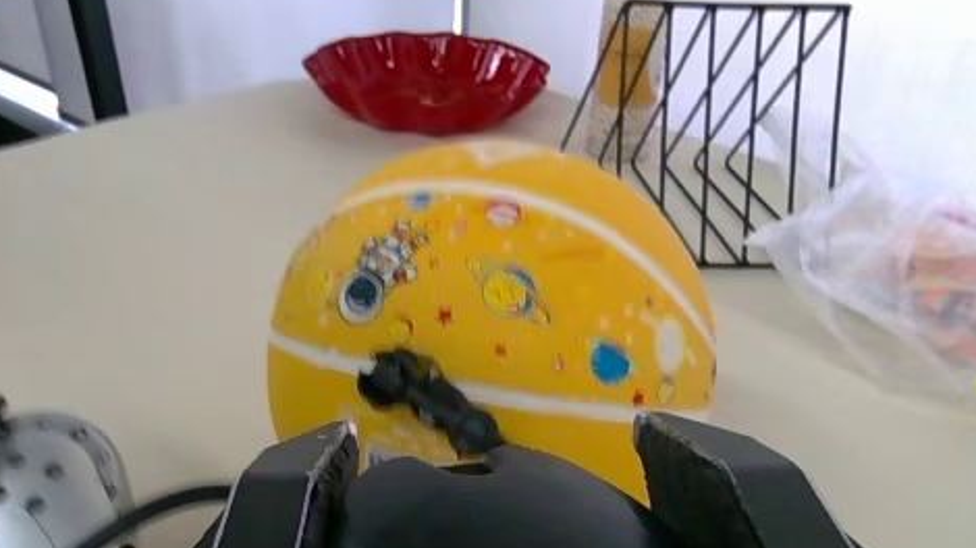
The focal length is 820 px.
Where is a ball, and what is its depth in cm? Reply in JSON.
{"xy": [491, 318], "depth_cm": 26.3}
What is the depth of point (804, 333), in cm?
48.3
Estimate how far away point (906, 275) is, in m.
0.500
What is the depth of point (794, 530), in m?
0.065
